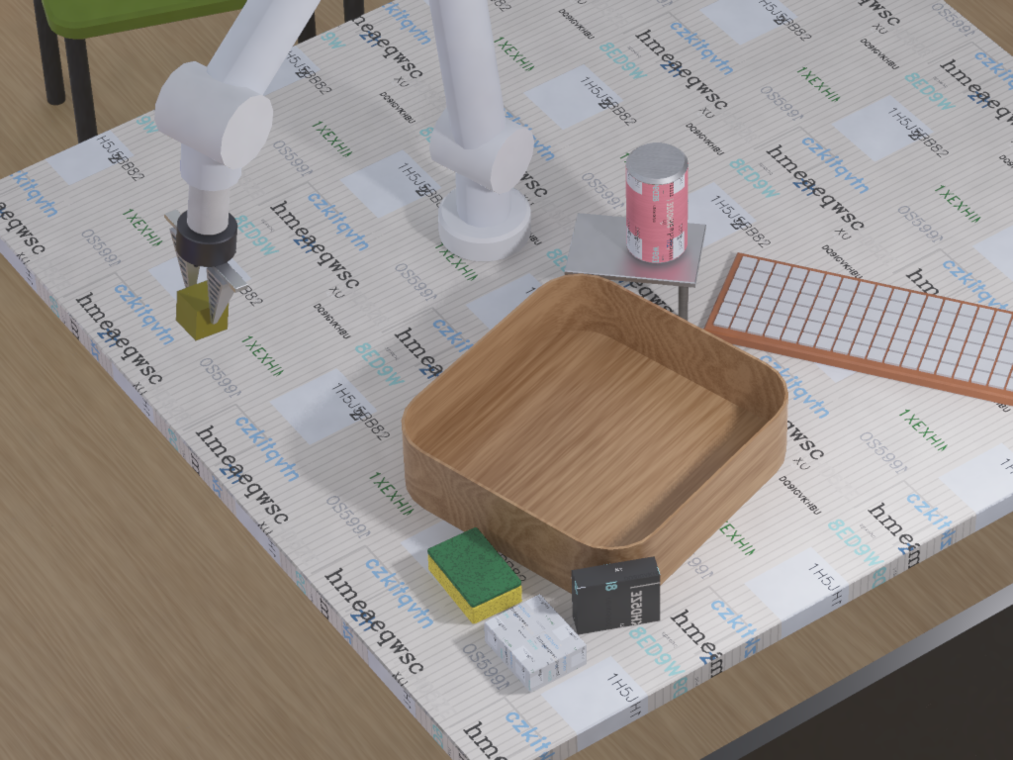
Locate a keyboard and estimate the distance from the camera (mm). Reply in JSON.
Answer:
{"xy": [867, 328], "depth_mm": 4271}

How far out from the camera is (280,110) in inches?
180.02

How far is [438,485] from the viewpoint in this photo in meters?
4.076

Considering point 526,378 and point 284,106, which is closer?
point 526,378

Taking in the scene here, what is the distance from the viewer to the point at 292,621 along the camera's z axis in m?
5.109

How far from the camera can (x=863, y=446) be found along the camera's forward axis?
416.9 cm

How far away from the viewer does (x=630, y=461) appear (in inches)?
163.71

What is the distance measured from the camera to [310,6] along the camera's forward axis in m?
3.850

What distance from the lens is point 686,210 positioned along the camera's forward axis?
166.83 inches

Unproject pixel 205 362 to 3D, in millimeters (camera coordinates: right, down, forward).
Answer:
(-324, -19, 4283)

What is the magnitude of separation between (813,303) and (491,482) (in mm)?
429

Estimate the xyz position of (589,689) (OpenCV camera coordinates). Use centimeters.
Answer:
(8.2, 30.7, 394.3)

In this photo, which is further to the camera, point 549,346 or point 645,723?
point 645,723

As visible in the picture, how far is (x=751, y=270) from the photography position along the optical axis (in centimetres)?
433.9

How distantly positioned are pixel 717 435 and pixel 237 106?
69.5cm

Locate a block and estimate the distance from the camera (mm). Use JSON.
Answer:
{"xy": [198, 312], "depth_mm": 3972}

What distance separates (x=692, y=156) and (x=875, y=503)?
568 millimetres

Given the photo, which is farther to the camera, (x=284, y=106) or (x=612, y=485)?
(x=284, y=106)

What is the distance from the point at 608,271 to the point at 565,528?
32.2 centimetres
